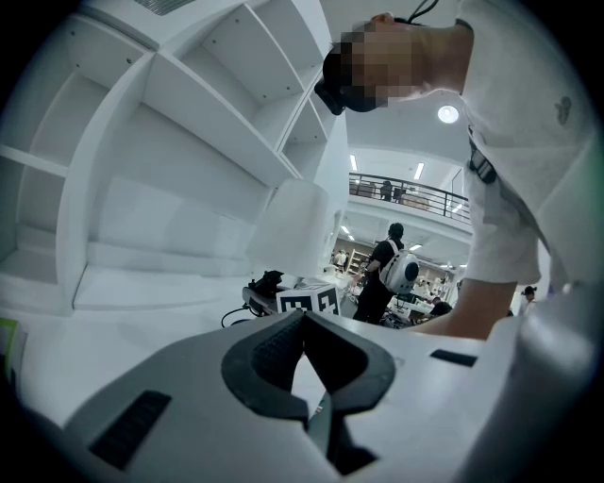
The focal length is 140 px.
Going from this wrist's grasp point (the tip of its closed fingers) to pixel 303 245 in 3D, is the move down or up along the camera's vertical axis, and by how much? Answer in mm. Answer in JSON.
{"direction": "up", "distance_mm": 43}

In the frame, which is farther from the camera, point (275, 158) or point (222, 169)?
point (222, 169)

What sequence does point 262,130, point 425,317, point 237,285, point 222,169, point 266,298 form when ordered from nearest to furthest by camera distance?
point 266,298
point 262,130
point 222,169
point 237,285
point 425,317

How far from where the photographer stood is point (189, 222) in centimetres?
45.8

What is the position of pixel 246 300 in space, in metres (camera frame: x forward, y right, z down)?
(0.277, -0.117, 0.129)

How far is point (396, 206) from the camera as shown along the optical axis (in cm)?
358.2

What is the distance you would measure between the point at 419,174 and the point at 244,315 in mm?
5951

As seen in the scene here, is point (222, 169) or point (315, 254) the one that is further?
point (222, 169)

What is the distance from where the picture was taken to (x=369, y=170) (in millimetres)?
4787

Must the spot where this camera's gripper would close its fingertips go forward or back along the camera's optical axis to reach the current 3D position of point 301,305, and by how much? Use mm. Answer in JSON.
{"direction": "forward", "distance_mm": 83}

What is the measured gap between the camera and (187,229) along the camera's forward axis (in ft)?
1.503

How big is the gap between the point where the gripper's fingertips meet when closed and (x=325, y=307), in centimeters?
10.1

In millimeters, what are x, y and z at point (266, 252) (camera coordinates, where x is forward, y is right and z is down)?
(242, -62, 22)

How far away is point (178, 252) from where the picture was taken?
441 mm

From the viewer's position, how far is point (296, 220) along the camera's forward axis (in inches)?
9.73

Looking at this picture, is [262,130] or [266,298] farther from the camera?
[262,130]

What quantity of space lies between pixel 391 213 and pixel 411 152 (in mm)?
2295

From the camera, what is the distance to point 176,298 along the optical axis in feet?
1.037

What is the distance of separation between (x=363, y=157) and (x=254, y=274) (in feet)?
18.556

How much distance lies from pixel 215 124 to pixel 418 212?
4.568m

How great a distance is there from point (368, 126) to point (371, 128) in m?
0.113

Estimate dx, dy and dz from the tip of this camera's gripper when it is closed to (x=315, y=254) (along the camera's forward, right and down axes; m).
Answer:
(0.165, 0.018, -0.025)

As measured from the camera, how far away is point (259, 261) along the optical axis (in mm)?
243

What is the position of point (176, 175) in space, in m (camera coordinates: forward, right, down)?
(0.374, -0.432, -0.221)

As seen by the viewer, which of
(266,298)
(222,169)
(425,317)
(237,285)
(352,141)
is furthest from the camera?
(352,141)

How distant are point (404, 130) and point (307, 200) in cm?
541.7

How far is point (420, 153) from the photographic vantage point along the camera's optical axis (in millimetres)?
3329
